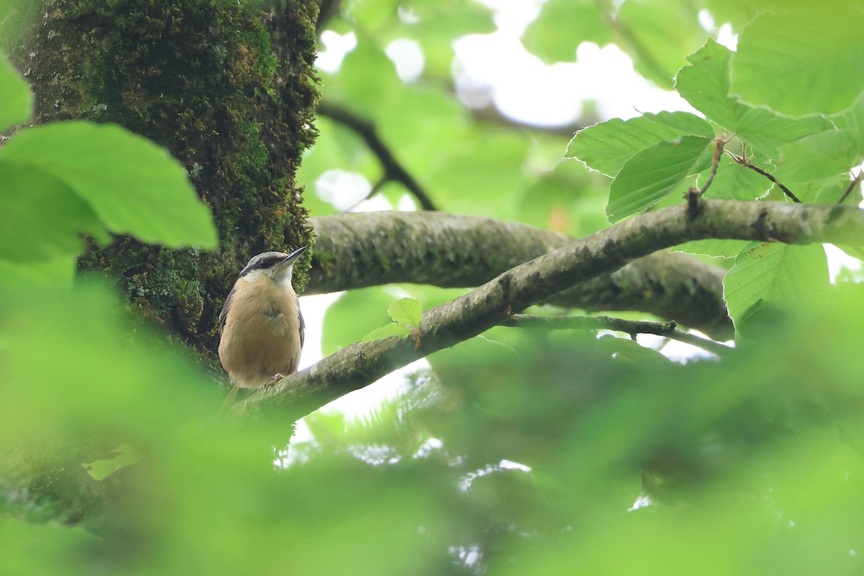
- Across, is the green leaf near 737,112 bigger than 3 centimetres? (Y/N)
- Y
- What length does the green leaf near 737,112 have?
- About 8.0 centimetres
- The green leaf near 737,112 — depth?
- About 66.6 centimetres
